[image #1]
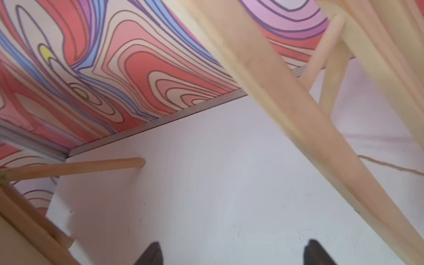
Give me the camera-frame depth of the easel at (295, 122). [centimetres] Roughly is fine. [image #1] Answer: 9 centimetres
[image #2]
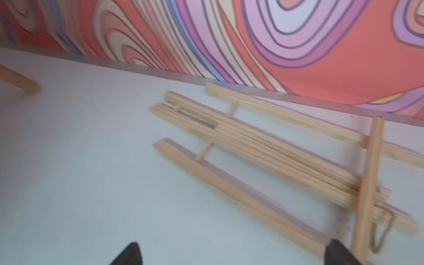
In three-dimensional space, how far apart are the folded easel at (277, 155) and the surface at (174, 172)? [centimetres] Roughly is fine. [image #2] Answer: 15 centimetres
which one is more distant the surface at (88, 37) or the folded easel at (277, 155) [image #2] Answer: The surface at (88, 37)
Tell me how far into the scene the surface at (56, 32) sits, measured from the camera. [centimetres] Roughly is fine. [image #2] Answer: 50 centimetres
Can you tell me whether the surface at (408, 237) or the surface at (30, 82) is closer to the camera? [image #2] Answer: The surface at (408, 237)
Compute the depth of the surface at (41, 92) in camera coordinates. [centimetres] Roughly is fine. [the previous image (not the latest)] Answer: 59 centimetres
